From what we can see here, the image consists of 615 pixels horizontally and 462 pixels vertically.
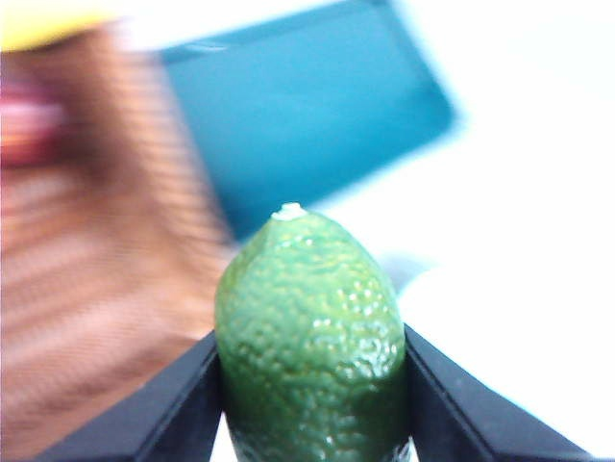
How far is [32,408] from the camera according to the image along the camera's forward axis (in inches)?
9.83

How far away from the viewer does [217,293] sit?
10.9 cm

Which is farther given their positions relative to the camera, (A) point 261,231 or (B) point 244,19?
(B) point 244,19

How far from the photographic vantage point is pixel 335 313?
9.1 cm

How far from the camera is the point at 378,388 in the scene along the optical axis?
3.54 inches

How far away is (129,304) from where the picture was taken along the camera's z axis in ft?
0.91

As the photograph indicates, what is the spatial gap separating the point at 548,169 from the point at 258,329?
0.41 m

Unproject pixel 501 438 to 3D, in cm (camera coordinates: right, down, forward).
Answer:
(3.0, 3.3, 7.0)

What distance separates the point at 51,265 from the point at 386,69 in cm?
30.8

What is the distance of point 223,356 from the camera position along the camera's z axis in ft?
0.33

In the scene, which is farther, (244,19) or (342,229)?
(244,19)

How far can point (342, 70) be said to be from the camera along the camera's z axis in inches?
14.95

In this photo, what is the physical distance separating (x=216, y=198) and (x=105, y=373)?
0.438 ft

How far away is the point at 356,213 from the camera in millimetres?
348

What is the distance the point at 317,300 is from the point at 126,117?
214mm

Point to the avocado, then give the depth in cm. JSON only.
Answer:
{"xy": [312, 337], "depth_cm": 8.9}

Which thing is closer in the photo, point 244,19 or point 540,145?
point 244,19

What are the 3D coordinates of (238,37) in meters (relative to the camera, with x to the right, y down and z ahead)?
(-0.062, -0.158, 0.357)
